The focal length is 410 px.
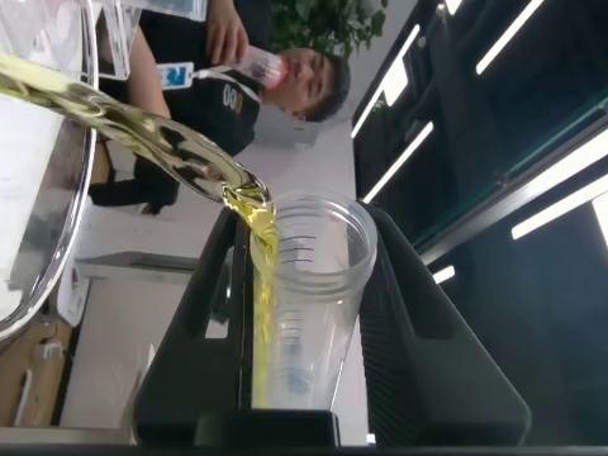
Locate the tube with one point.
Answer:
[304,310]

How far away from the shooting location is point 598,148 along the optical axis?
265.2 cm

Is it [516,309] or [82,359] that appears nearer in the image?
[82,359]

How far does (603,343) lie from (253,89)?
2.968 m

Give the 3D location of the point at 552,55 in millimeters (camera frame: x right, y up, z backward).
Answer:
(2017, 1407, -3510)

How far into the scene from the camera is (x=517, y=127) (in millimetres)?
3748

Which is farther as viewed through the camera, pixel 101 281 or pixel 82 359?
pixel 101 281

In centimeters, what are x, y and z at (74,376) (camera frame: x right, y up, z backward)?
(-162.4, -105.2, -275.3)

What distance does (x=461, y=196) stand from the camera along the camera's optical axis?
429.6 centimetres

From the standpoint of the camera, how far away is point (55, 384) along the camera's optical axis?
255.6 cm

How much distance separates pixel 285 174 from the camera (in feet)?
11.353

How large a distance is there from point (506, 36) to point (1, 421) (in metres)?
4.670

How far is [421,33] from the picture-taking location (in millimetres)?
5115

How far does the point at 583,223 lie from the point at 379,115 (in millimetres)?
3361

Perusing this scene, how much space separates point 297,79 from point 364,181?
5.032 m

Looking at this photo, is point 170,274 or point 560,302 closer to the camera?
point 170,274

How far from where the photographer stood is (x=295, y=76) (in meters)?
1.127

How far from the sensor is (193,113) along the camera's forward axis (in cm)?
100.0
